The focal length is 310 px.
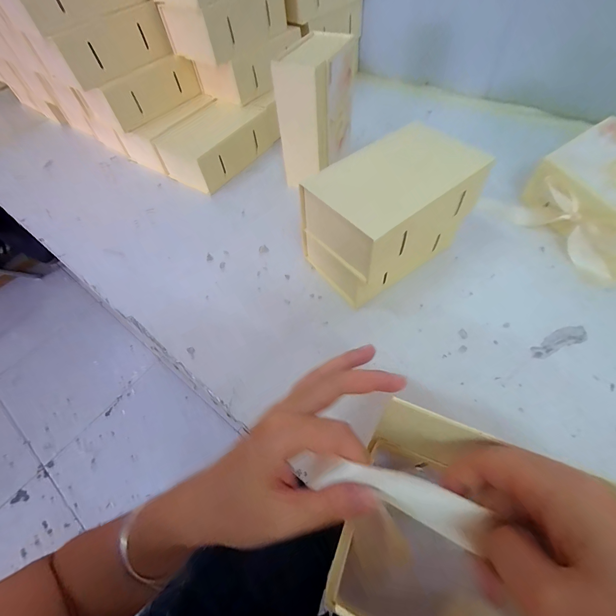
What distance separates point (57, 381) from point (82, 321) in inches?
9.38

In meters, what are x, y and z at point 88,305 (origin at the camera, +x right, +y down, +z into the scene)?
(-0.894, -0.011, 1.267)

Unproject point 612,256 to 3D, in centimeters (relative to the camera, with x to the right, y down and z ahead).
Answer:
(32.3, -5.5, 33.0)

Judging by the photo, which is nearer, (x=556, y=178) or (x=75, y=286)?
(x=556, y=178)

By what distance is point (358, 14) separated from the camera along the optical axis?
608 mm

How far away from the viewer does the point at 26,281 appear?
53.24 inches

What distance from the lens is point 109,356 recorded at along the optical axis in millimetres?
1148

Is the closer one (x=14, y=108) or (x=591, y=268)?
(x=591, y=268)

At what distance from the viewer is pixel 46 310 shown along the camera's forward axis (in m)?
1.280

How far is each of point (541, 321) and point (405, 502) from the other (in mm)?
279

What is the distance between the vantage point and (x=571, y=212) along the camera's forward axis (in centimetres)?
36.7

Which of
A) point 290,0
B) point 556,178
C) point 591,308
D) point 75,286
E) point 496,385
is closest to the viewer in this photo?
point 496,385

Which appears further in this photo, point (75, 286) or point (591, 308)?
point (75, 286)

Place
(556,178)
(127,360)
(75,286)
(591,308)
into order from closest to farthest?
(591,308) < (556,178) < (127,360) < (75,286)

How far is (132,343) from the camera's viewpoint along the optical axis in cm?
117.1

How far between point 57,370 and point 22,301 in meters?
0.393

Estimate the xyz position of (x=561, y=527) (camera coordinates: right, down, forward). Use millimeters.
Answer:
(89, 77, 109)

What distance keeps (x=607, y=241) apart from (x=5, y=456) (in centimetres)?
153.0

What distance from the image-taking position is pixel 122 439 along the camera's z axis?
1.002 m

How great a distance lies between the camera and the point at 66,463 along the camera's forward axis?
3.179 feet

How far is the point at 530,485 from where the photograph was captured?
0.125m

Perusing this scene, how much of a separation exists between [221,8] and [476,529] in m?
0.621

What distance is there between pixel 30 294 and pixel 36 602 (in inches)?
58.70
